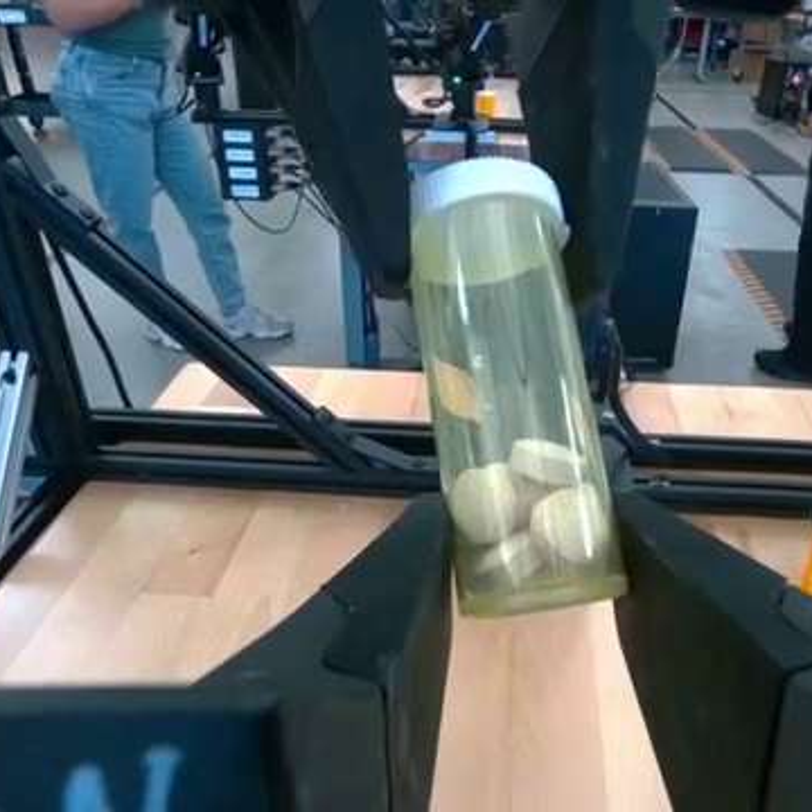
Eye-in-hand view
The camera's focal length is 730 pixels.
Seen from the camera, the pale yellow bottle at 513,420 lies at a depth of 3.9 in.
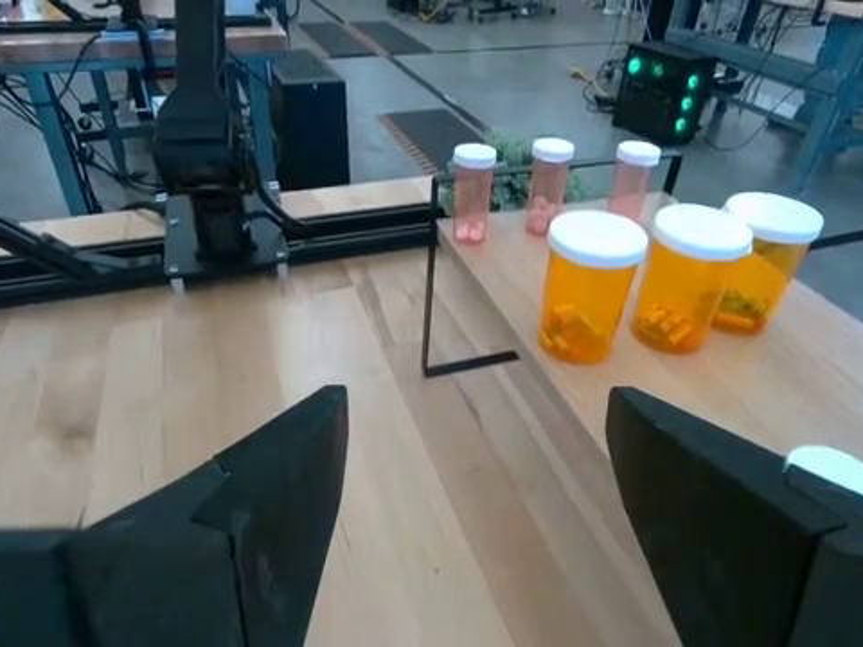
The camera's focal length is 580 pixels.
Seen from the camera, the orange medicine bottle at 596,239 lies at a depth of 10.7 in.
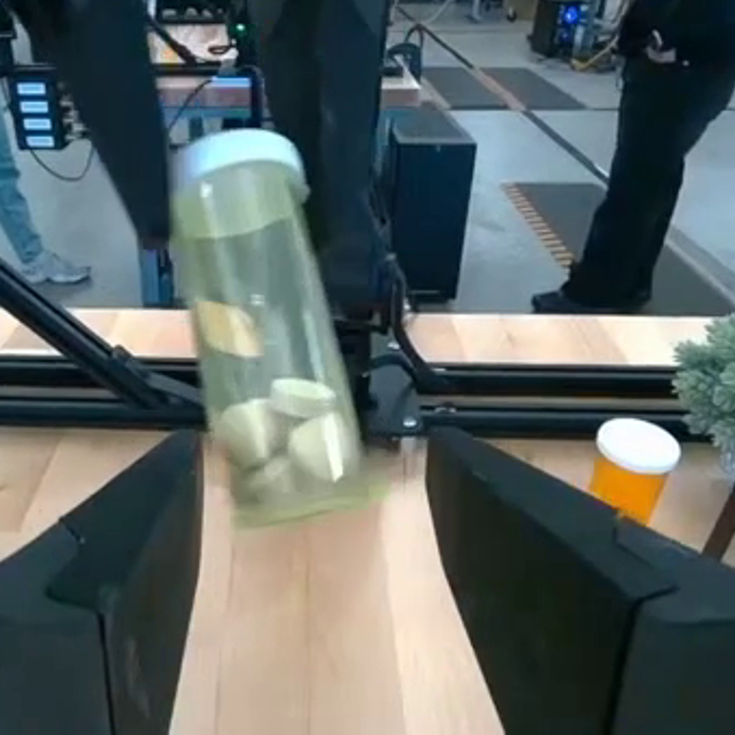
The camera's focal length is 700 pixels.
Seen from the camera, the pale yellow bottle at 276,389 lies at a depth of 4.3 in.
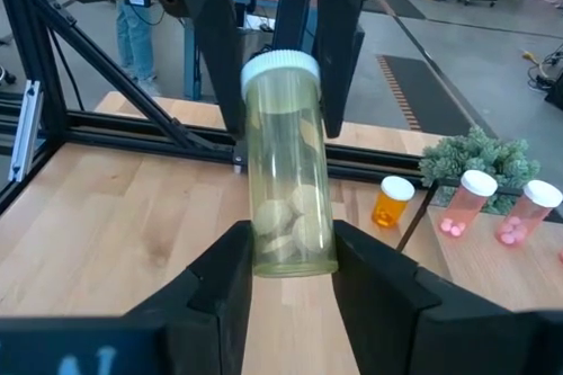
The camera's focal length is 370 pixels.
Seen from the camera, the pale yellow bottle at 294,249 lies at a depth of 3.6 in.
